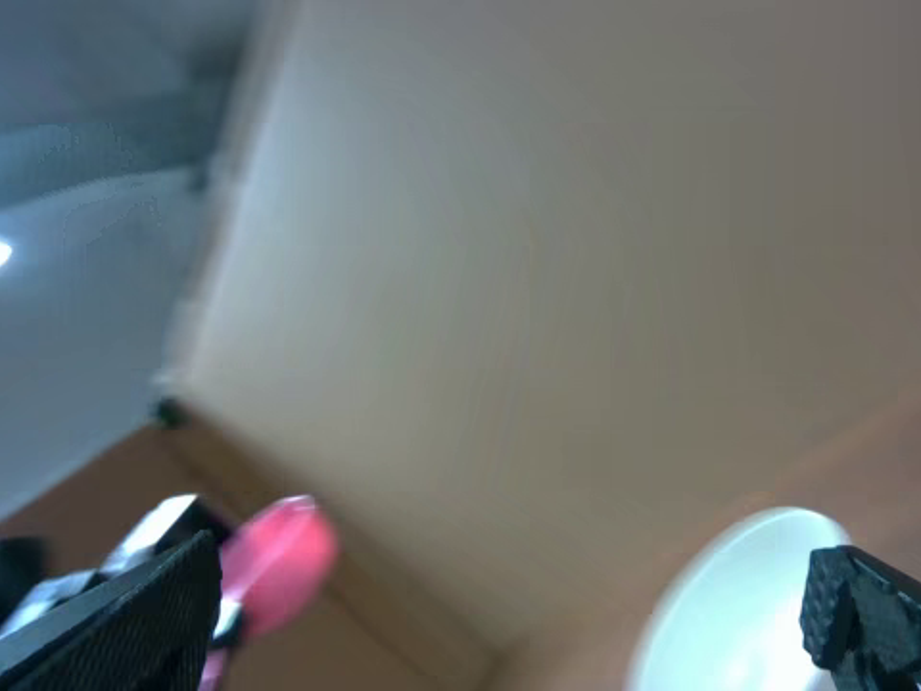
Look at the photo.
how far to the white bowl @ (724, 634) from gripper tips in each direction
(in centimetres) Roughly is fine. Leave out the unit. Use signs: + is right and down and forward.
Answer:
[+13, +28, +23]
